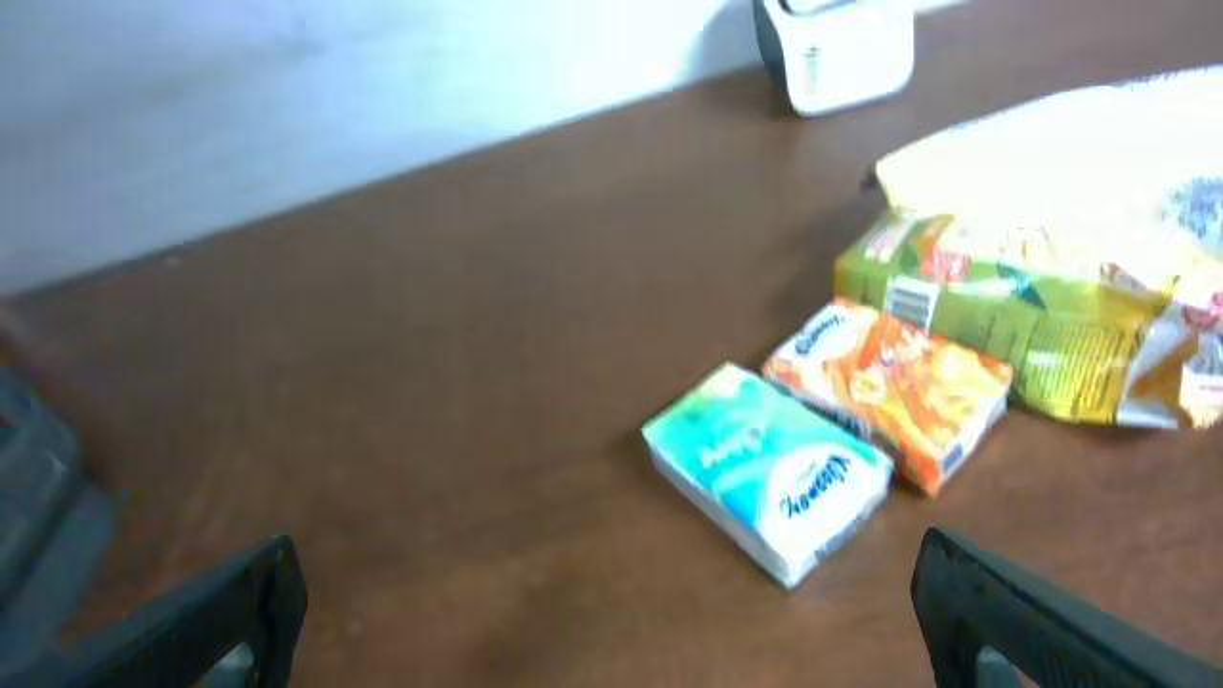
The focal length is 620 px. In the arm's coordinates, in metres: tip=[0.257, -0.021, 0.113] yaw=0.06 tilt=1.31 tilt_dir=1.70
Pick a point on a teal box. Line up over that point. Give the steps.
Teal box: pixel (769, 471)
Spot straight below the gripper: below the image
Gap right in the image ~ 0.032 m
Gap up in the image ~ 0.083 m
Image right, in the arm's axes = (cos(yaw), sin(yaw)) = (cos(0.06), sin(0.06)) = (0.998, 0.060)
Image up, in the arm's axes = (-sin(yaw), cos(yaw)) = (-0.060, 0.998)
Move = gap right * image right + gap up * image up = 0.032 * (0.998, 0.060) + 0.083 * (-0.060, 0.998) = (0.027, 0.085) m
New position = tip + move = (0.257, -0.021) + (0.027, 0.085) = (0.284, 0.064) m
Length of the move = sqrt(0.027**2 + 0.085**2) = 0.089 m
Already lined up (within 0.02 m)? 0.089 >= 0.02, so no
